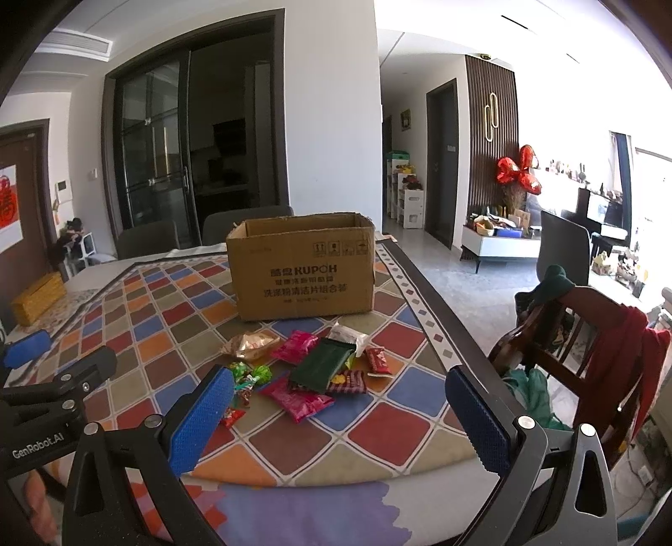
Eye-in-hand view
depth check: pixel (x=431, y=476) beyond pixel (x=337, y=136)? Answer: no
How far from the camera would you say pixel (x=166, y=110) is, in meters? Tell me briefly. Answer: In camera coordinates, pixel (x=166, y=110) has a depth of 1.2 metres.
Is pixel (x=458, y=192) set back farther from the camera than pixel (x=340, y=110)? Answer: yes
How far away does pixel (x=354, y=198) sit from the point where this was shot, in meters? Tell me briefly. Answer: Along the camera's viewing axis, pixel (x=354, y=198) is 1.6 metres out.
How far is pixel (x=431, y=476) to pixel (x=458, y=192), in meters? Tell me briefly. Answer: Between pixel (x=431, y=476) and pixel (x=458, y=192), the distance is 2.9 metres.
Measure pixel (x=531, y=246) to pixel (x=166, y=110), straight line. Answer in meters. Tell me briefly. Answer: The direct distance between pixel (x=531, y=246) and pixel (x=166, y=110) works out to 3.6 metres.
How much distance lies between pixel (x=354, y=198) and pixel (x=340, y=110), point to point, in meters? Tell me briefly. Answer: distance from pixel (x=354, y=198) to pixel (x=340, y=110) is roughly 0.6 metres
